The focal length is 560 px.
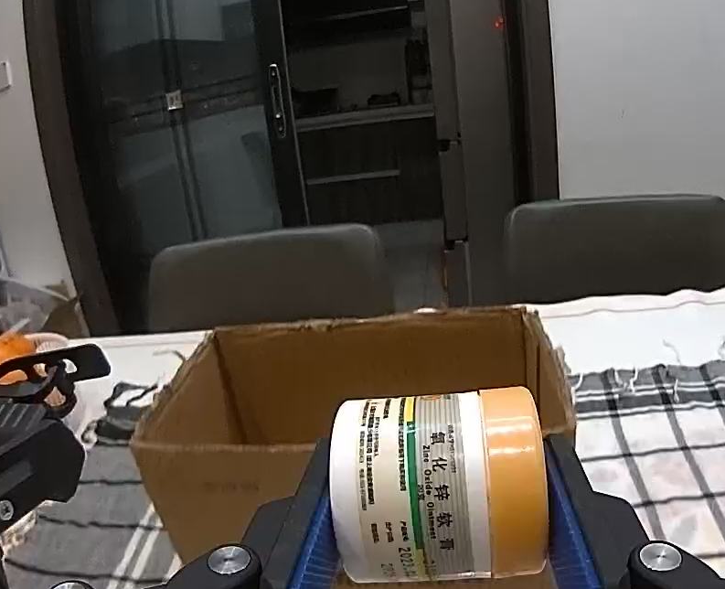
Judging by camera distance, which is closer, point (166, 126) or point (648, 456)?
point (648, 456)

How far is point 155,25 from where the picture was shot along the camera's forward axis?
4.949 ft

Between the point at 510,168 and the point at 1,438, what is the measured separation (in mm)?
1676

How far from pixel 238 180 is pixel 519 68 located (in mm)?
887

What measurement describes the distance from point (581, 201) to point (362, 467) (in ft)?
2.459

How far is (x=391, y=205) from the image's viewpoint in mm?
3469

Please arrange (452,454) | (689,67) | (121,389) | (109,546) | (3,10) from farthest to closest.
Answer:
(3,10), (689,67), (121,389), (109,546), (452,454)

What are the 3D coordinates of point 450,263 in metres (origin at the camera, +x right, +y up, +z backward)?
(0.294, 0.103, -1.881)

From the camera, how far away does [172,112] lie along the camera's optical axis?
1.613 metres

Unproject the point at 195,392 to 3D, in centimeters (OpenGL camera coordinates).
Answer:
(-11.3, -6.5, -36.3)

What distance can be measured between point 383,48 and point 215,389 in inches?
138.89

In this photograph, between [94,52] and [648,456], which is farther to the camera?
[94,52]

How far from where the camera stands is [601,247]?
0.739m

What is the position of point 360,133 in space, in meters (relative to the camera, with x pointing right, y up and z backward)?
(-0.026, 0.978, -3.358)

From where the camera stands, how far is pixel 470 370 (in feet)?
1.273

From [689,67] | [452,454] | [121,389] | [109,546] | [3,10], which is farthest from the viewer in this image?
[3,10]

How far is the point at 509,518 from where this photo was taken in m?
0.089

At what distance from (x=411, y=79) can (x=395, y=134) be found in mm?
507

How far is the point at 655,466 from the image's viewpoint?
394mm

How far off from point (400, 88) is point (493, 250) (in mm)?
2168

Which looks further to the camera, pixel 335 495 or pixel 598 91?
pixel 598 91

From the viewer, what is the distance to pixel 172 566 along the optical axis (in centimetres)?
38.1

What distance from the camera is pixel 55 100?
5.120 ft
